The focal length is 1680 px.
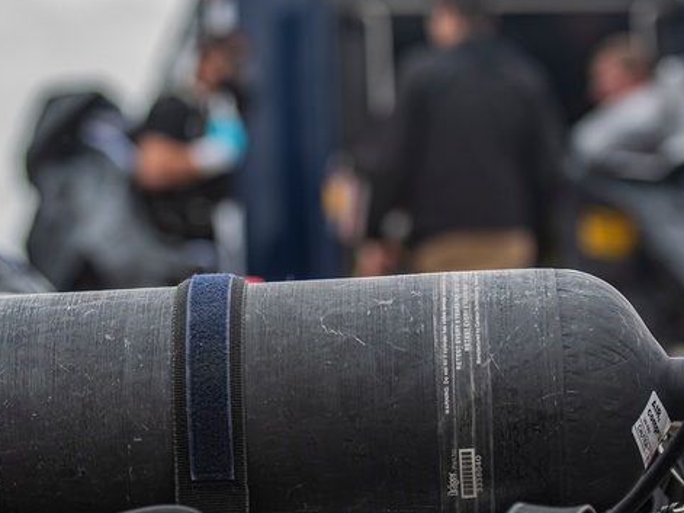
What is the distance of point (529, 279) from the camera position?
104 inches

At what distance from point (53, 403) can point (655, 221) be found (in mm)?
4787

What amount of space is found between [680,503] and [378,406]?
77 cm

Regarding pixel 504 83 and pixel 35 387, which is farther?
pixel 504 83

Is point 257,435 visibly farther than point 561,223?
No

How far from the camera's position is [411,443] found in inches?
99.8

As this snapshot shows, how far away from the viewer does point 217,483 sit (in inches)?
99.8

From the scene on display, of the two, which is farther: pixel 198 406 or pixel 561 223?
pixel 561 223

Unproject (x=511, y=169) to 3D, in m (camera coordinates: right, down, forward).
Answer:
(0.66, -0.34, 6.65)

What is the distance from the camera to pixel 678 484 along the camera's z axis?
9.98ft

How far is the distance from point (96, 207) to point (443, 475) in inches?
170

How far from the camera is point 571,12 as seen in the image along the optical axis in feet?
26.3

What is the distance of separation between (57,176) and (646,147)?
253 centimetres

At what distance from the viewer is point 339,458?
2.54m

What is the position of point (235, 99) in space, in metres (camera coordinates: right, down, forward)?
(-0.45, -0.66, 7.07)

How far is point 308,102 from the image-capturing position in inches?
284

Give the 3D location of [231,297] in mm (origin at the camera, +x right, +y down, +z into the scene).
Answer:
(-173, 64, 2633)

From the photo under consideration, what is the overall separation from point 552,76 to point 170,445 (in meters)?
6.09

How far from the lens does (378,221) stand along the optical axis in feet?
22.5

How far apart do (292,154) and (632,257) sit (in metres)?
1.49

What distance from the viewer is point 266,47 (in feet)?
23.8
